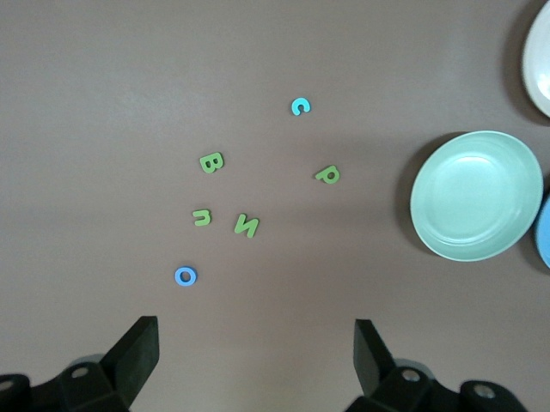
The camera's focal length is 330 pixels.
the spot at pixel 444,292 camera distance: 556mm
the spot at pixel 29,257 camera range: 513mm
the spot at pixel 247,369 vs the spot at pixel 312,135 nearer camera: the spot at pixel 312,135
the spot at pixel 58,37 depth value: 441mm
